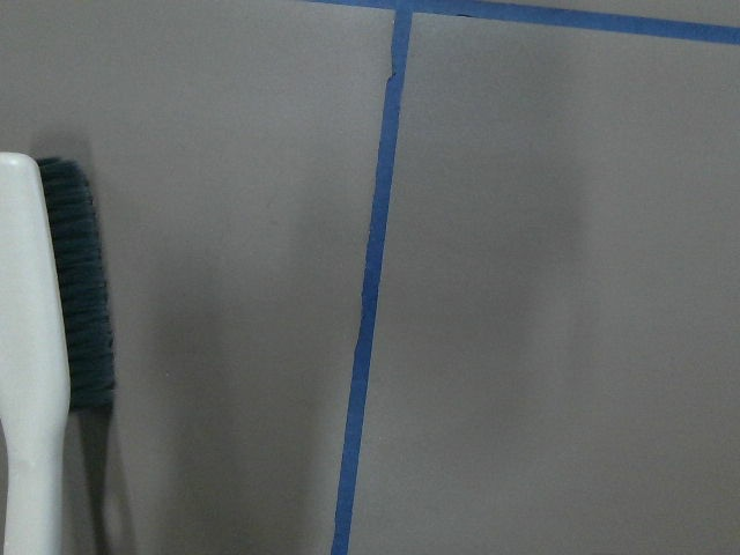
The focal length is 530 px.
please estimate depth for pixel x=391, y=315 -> It's about 320 millimetres away.
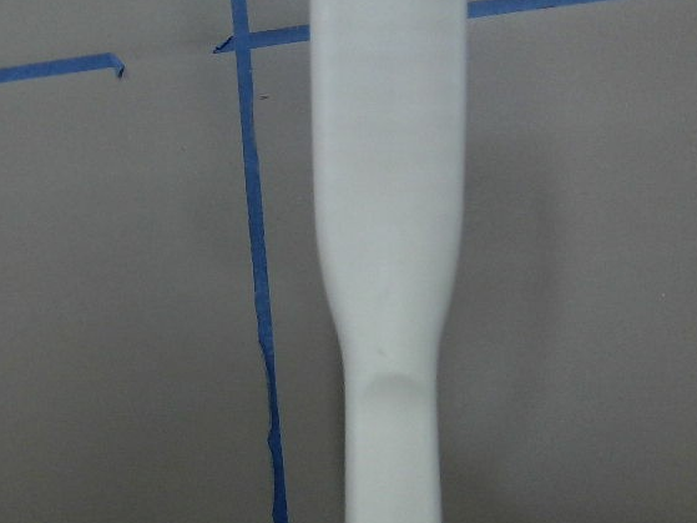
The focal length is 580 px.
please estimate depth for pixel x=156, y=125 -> It's about 378 millimetres away.
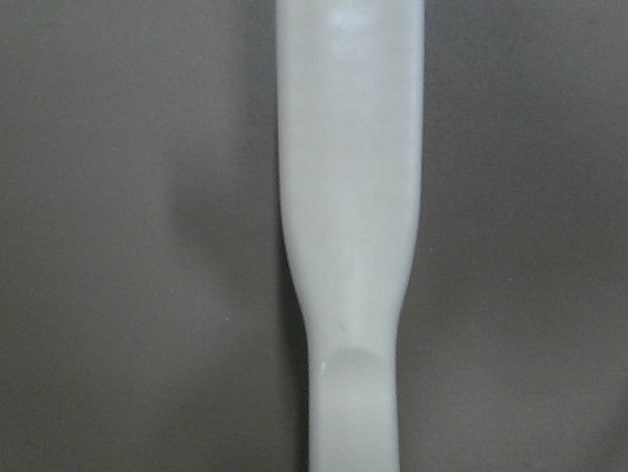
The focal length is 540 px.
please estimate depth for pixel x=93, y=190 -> It's about 246 millimetres away.
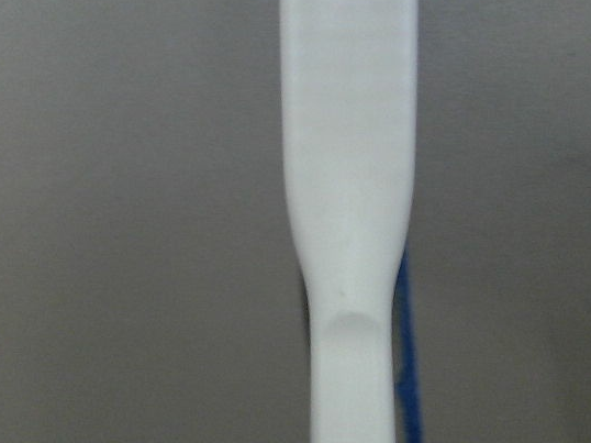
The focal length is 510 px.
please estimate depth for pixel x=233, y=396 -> It's about 229 millimetres away.
